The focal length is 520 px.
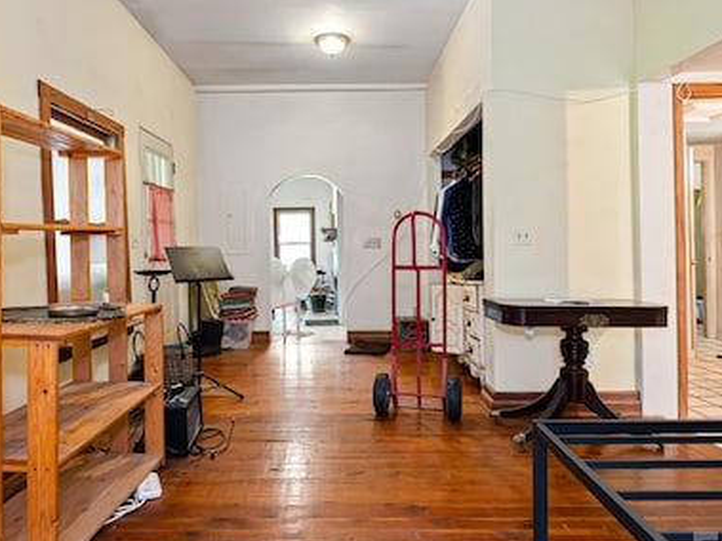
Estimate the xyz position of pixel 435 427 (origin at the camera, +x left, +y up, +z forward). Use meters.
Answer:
(-0.45, -1.01, 3.60)

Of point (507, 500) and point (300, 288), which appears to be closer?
point (507, 500)

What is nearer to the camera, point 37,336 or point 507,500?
point 37,336

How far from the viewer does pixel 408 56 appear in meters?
5.51

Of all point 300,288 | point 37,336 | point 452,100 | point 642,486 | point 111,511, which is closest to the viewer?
point 37,336

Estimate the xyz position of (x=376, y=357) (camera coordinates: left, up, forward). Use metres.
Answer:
(-0.12, -0.90, 5.71)

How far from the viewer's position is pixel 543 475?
2218 millimetres

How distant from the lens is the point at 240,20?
430cm

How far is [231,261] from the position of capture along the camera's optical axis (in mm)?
6479

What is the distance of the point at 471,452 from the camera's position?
3.20 m

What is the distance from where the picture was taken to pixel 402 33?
486 centimetres

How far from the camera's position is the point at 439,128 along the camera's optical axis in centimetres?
575

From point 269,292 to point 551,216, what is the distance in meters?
3.70

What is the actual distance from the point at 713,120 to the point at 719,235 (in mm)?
1730

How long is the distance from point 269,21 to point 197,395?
3195 mm

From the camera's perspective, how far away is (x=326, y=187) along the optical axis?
1116cm

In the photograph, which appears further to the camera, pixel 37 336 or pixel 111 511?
pixel 111 511

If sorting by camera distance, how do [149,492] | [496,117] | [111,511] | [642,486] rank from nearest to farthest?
[111,511], [149,492], [642,486], [496,117]

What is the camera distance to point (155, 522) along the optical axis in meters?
2.22

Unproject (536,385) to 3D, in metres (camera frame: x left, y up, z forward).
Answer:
(-1.18, -0.79, 3.94)

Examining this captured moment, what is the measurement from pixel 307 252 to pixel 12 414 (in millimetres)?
8925

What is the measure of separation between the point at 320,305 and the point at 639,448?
6925 mm

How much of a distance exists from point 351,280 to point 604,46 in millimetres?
3739
